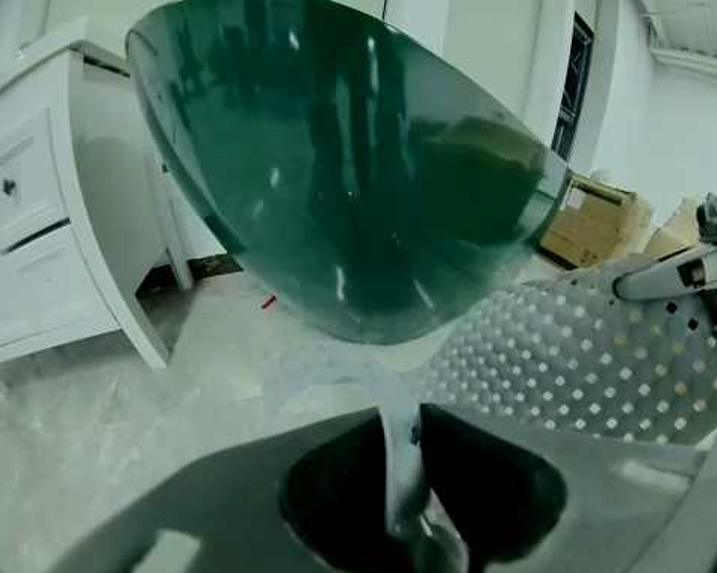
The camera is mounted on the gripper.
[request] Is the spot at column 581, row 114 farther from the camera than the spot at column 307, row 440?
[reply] Yes.
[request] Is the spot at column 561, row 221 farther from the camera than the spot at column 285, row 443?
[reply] Yes.
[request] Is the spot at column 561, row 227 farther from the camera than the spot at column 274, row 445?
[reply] Yes.
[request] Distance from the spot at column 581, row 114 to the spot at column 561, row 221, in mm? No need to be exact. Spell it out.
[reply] One thousand twenty-two millimetres.
